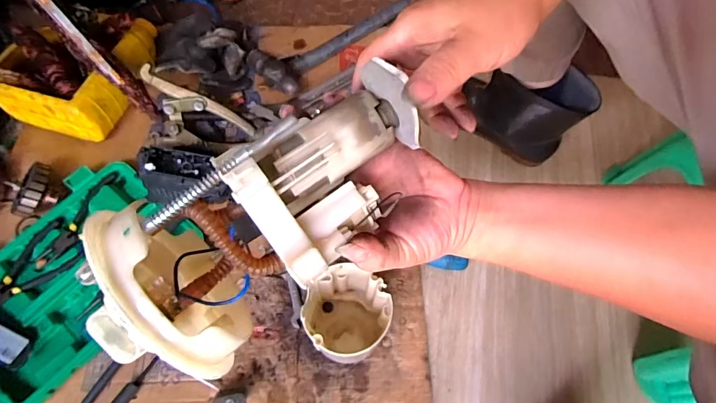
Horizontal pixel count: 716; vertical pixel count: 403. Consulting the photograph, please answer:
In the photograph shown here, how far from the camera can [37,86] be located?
2.064ft

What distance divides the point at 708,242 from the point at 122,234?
0.324 meters

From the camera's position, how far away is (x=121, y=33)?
66.0cm

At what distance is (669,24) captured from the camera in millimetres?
324

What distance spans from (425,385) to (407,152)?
363mm

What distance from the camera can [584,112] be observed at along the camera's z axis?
1.850 ft

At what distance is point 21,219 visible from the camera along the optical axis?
0.635m

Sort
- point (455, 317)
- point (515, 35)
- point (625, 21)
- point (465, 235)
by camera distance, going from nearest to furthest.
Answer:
point (515, 35), point (465, 235), point (625, 21), point (455, 317)

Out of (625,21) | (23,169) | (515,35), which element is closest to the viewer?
(515,35)

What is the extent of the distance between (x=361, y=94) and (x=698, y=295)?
0.752ft

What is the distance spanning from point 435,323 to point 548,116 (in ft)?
1.085

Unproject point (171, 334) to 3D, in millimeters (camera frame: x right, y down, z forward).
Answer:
(-93, 66, 212)

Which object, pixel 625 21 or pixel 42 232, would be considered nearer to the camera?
pixel 625 21

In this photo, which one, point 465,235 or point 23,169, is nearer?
point 465,235

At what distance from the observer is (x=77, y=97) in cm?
61.6

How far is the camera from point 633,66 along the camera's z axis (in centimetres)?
39.9

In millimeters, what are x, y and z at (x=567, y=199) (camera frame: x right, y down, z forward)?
(143, -1, 290)

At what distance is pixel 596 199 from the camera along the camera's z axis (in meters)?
0.283

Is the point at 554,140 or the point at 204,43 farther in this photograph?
the point at 204,43

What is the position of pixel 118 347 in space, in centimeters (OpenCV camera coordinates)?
(-12.7, 7.7, 22.5)

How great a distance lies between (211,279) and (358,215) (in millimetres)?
99

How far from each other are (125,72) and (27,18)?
45.2cm

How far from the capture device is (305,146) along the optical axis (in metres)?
0.257
